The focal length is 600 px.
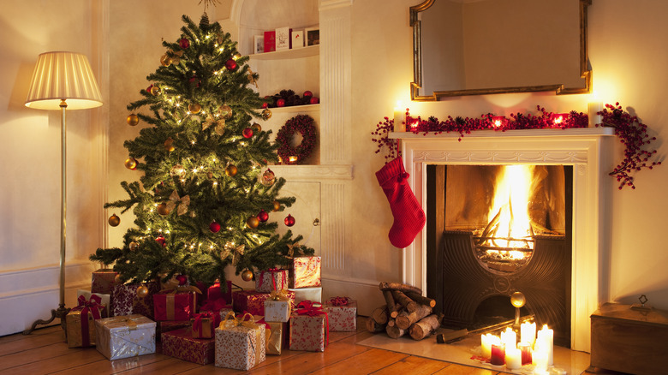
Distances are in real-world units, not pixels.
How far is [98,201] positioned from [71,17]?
54.6 inches

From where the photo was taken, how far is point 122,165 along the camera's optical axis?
5062 mm

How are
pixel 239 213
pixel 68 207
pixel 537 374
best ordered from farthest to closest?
1. pixel 68 207
2. pixel 239 213
3. pixel 537 374

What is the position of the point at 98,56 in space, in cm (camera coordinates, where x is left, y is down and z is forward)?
(179, -99, 453)

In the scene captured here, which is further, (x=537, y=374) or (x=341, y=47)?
(x=341, y=47)

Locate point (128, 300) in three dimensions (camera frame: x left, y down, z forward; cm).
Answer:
(127, 70, 370)

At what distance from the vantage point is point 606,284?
342cm

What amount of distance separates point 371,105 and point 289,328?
170cm

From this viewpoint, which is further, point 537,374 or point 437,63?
point 437,63

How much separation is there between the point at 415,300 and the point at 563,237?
1021mm

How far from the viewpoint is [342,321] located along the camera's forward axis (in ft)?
12.9

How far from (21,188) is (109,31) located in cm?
140

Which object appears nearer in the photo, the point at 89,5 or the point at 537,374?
the point at 537,374

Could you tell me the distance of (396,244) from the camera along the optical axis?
4.07 metres

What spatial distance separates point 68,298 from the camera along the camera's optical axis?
4.38m

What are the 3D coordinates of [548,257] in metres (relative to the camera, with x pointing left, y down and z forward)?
(-1.34, 0.43, 3.71)

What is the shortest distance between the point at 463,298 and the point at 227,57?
7.31ft

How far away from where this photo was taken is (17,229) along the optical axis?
4.08m

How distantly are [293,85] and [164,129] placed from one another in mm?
1686

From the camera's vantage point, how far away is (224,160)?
148 inches

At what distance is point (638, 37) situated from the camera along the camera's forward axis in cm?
330

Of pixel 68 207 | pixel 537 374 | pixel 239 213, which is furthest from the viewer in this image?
pixel 68 207

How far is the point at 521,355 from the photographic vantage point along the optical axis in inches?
127
